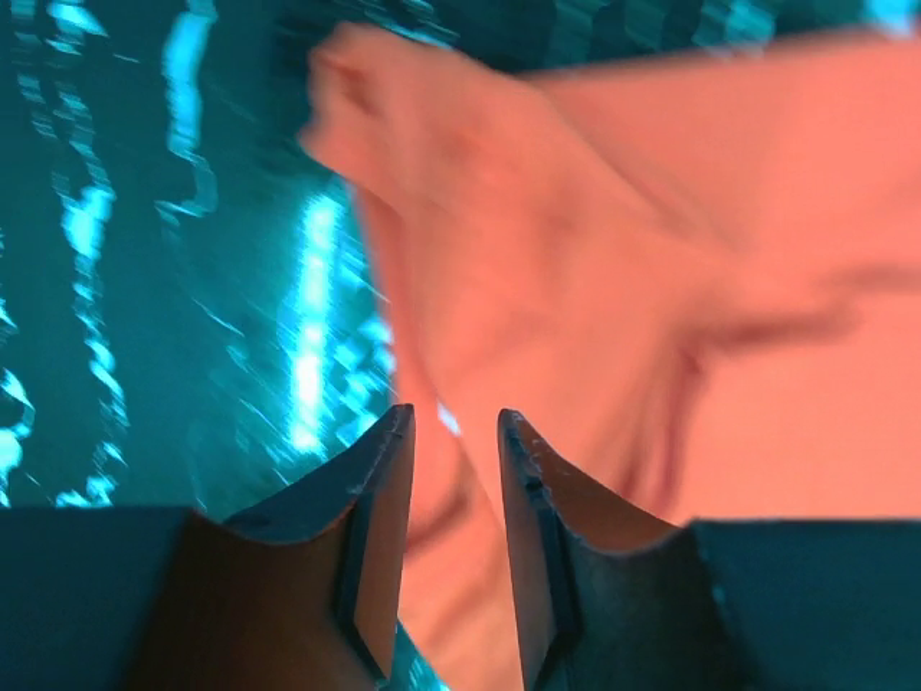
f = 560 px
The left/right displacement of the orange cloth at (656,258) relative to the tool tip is 0.08 m right.
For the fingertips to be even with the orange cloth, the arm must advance 0.09 m.
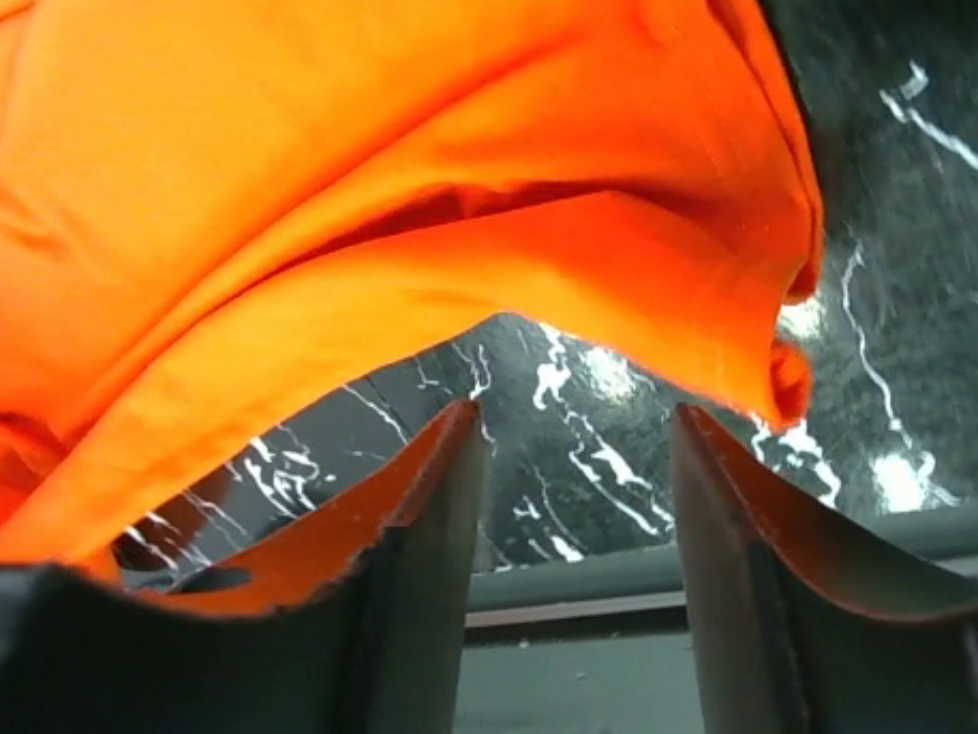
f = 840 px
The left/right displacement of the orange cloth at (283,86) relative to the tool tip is 0.09 m left.
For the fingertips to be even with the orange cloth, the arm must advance 0.13 m.
